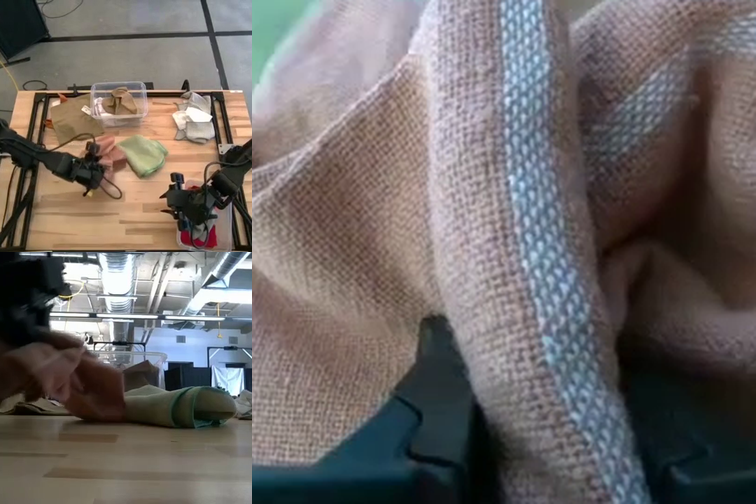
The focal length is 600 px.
[request] Am I right that the spot at <561, 486> is closer to the camera than the spot at <622, 350>, or not? (yes/no)
[reply] Yes
[request] How far away from the viewer does the pink towel @ <640, 223> sit?
[reply] 0.094 meters
[request] Which has the larger depth value, the spot at <446, 469> or the spot at <297, 385>?
[reply] The spot at <297, 385>
